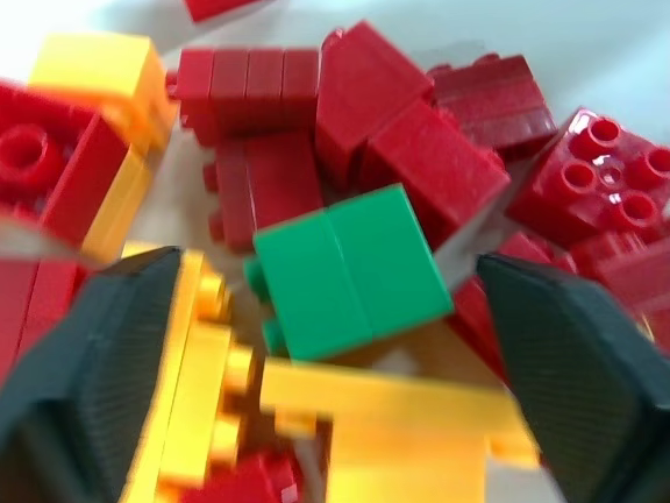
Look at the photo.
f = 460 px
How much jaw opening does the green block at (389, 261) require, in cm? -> About 1.8 centimeters, judging by the image.
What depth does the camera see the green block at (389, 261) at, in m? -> Its depth is about 0.098 meters.
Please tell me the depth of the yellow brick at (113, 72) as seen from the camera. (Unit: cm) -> Roughly 11.9 centimeters.
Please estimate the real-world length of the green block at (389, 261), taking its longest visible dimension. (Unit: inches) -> Probably 1.2 inches.
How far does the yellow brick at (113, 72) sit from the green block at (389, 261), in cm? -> Around 8.6 centimeters, point to point.
